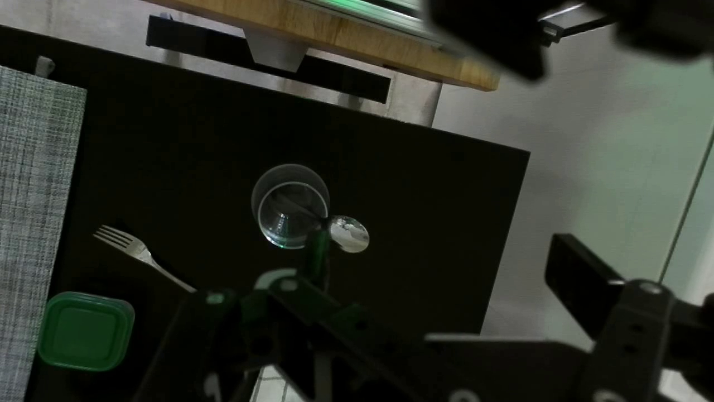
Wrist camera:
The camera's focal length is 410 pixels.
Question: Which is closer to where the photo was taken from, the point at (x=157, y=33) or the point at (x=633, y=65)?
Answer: point at (x=633, y=65)

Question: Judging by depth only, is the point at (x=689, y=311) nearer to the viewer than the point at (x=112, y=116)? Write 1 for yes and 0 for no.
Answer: 1

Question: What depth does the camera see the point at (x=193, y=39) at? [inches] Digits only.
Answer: 41.7

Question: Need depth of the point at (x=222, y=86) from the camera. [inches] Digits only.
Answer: 18.8

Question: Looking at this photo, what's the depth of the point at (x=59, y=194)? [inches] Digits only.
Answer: 18.0

